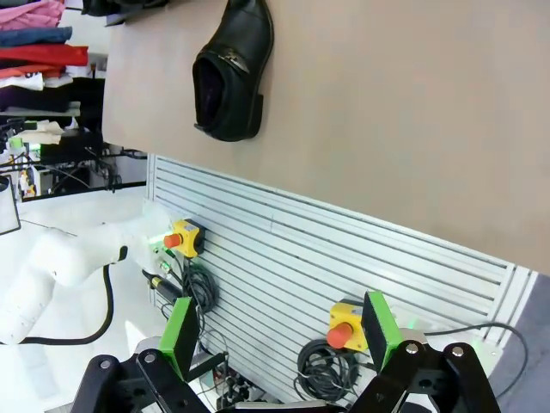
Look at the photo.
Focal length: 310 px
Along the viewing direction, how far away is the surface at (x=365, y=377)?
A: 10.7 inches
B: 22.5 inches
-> B
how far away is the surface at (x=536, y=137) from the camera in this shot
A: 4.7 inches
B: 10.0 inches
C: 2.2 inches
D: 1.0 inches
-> B
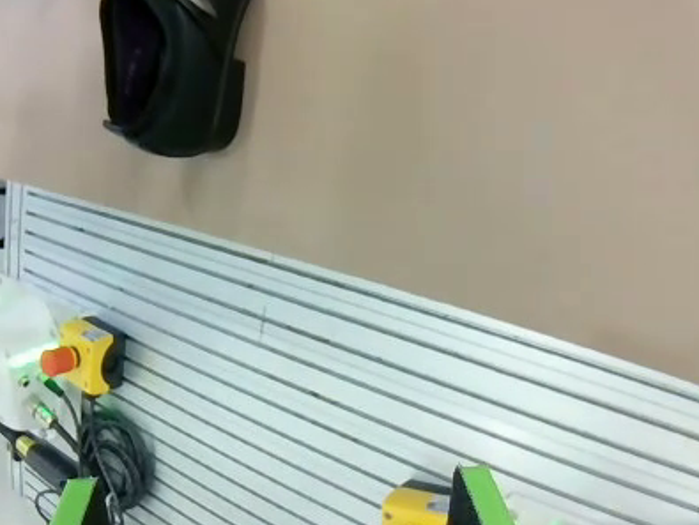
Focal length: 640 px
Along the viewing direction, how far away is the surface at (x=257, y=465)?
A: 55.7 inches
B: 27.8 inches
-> B
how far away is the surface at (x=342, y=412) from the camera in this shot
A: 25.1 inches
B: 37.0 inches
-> A
